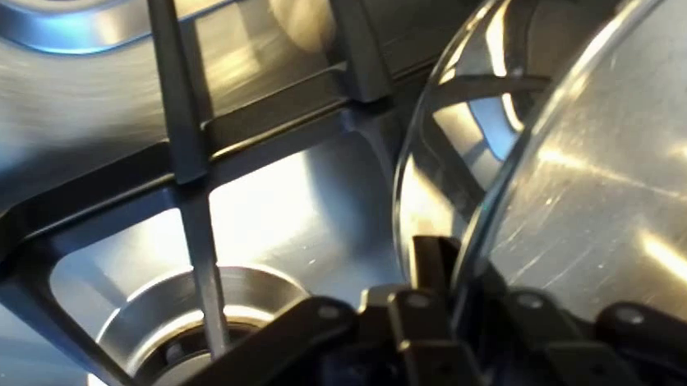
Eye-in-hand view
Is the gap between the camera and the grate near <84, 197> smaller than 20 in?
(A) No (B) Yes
(B)
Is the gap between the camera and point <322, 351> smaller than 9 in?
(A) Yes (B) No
(A)
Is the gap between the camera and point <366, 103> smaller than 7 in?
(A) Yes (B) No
(B)
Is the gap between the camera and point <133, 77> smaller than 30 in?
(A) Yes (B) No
(A)
